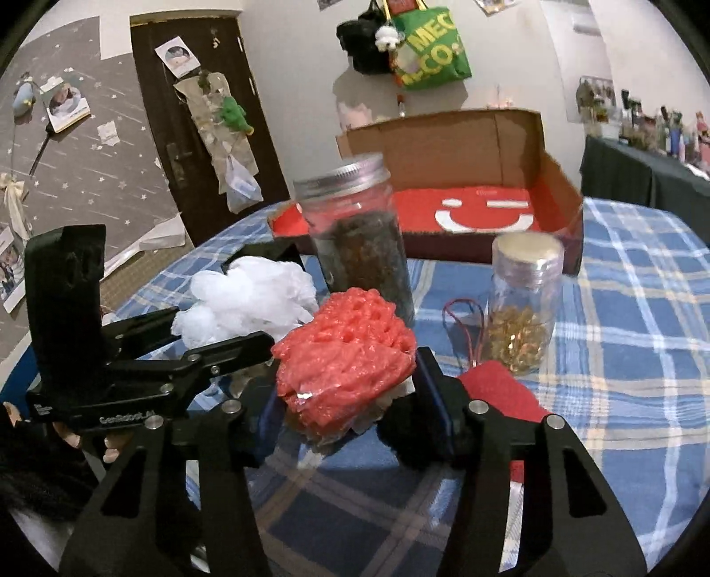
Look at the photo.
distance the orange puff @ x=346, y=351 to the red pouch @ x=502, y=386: 3.1 inches
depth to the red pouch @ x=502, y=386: 4.4 inches
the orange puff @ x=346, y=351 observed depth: 4.1 inches
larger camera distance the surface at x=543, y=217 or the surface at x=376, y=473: the surface at x=543, y=217
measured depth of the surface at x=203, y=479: 1.8 inches
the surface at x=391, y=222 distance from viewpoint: 6.0 inches
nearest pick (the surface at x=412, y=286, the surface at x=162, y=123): the surface at x=412, y=286
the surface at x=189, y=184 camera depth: 46.7 inches
